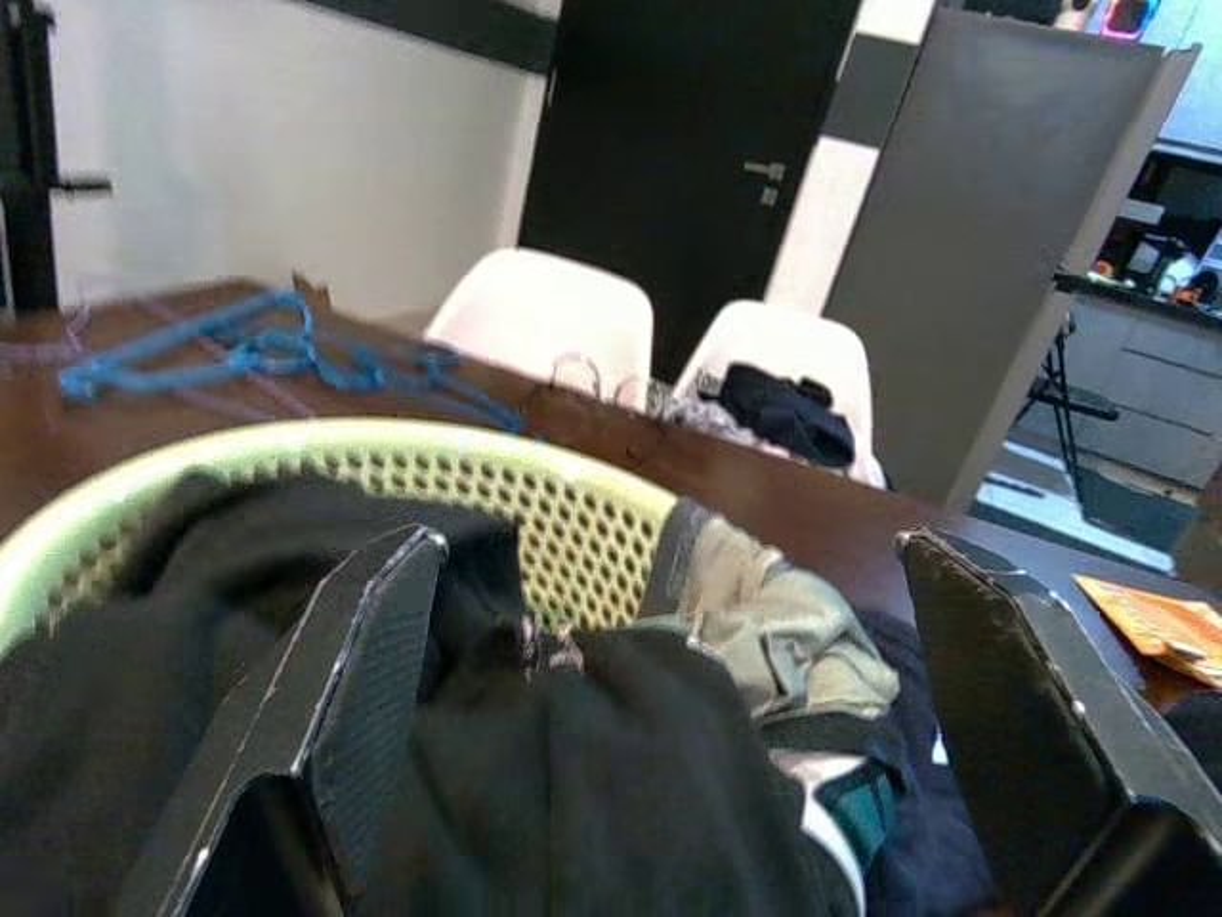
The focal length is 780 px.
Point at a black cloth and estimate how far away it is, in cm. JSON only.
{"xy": [778, 409], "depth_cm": 106.8}
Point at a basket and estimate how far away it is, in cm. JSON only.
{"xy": [587, 516], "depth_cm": 42.3}
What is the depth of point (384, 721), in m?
0.084
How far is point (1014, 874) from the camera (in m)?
0.078
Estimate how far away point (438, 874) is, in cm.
13.7
